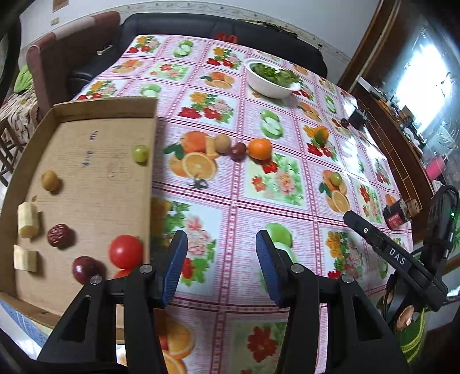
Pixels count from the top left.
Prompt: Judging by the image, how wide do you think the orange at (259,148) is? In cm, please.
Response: Maybe 3.4 cm.

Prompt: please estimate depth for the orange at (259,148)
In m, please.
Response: The depth is 0.235 m.

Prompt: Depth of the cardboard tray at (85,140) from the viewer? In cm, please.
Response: 19.8 cm, roughly.

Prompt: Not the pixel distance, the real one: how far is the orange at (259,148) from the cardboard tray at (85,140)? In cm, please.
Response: The distance is about 25.6 cm.

